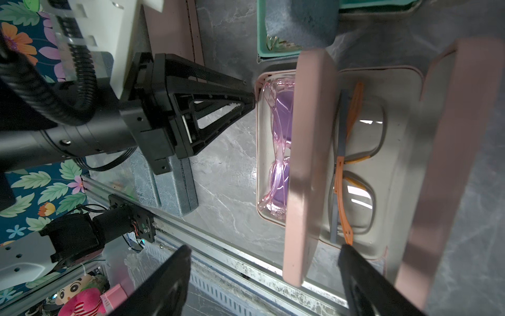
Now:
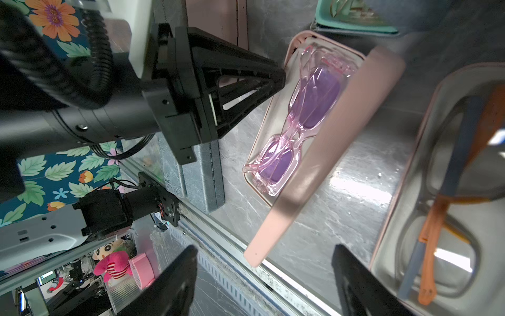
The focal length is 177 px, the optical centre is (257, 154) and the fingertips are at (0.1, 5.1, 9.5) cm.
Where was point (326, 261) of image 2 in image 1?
[285, 236]
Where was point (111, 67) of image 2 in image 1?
[95, 90]
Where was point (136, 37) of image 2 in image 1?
[117, 65]
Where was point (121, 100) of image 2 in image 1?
[102, 118]
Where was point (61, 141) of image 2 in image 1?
[46, 155]
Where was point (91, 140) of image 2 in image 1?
[74, 154]
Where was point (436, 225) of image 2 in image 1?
[339, 178]
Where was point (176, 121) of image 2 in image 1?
[151, 135]
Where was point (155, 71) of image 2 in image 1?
[133, 91]
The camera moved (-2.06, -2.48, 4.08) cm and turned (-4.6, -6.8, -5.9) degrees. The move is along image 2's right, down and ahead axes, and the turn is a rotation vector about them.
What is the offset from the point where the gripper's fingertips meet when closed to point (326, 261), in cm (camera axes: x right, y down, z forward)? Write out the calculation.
Same point in image 1: (285, 236)
Lens distortion: small
Corrected for the turn = (285, 236) rotated by (4.6, 6.8, 5.9) degrees = (298, 224)
Shift in y = 224 - 261 = -37 px
Pixels from centre = 224 - 154 = 70 px
Depth = (focal length * move down - pixels from centre * move ahead) / shift = (177 * (-2.48) - 70 * 4.08) / (-37) = (-438.96 - 285.6) / (-37) = -724.56 / (-37) = 19.6 cm
Right of the camera: about 7.6 cm
Down from the camera: about 11.0 cm
Offset = (right, down, depth) - fingertips = (7.6, 11.0, 19.6) - (0.1, 5.1, 9.5) = (7.5, 5.9, 10.1) cm
Between the fingers? no
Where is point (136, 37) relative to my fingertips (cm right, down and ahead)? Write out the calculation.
Same point in image 1: (117, 65)
Lens distortion: small, but non-square pixels can throw off triangulation
Depth: about 9.9 cm
Right of the camera: about -6.8 cm
Down from the camera: about -6.1 cm
Offset = (right, down, depth) - fingertips = (-6.8, -6.1, 9.9) - (0.1, 5.1, 9.5) = (-6.9, -11.2, 0.4) cm
Between the fingers? no
